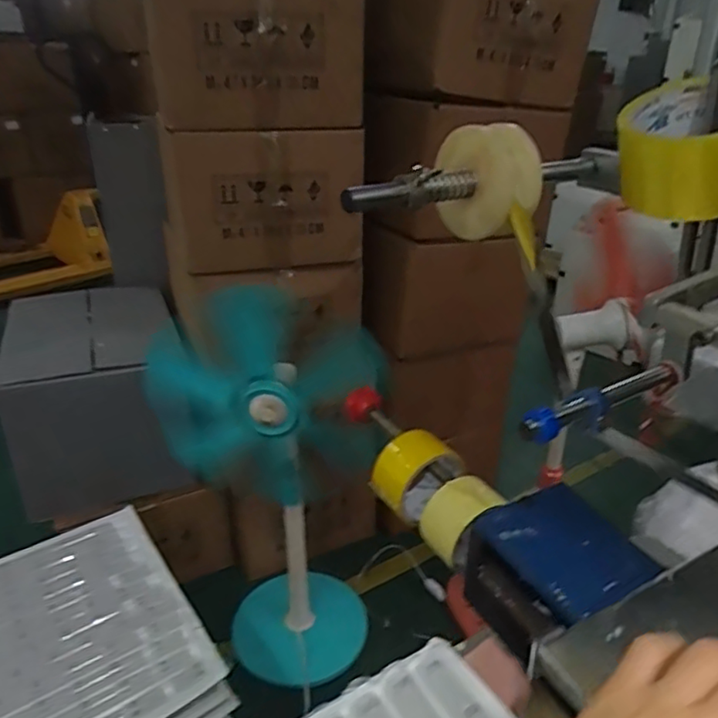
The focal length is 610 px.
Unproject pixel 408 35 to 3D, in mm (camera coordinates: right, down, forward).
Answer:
(93, -615, 1153)

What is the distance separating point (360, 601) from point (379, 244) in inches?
29.53

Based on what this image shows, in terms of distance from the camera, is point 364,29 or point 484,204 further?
point 364,29

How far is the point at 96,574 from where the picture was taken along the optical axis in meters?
0.800

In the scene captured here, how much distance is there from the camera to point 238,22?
0.983 metres

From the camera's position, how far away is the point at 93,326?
1383mm

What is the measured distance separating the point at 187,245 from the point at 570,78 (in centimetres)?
88.2

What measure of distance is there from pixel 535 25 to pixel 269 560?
1220 mm

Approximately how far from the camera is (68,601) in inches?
30.18

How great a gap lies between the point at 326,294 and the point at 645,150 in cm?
84.8

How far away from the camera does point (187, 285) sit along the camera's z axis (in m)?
1.190

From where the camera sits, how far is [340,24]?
98.9 cm

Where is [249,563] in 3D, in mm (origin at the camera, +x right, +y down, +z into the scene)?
(-247, 462, 1374)

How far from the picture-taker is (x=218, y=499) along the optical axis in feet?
4.229

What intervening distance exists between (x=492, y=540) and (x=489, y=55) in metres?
0.936

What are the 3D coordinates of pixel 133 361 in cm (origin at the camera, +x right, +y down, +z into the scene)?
(-44.1, 0.5, 119.0)

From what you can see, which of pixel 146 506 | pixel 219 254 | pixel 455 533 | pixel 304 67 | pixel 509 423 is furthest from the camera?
pixel 509 423

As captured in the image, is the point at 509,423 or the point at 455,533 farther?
the point at 509,423

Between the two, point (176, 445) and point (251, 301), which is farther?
point (251, 301)

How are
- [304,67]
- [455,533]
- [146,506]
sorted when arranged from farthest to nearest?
[146,506] > [304,67] > [455,533]

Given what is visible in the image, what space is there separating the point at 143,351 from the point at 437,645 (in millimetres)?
926

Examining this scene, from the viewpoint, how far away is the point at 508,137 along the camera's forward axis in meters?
0.420

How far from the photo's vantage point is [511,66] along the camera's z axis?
44.67 inches
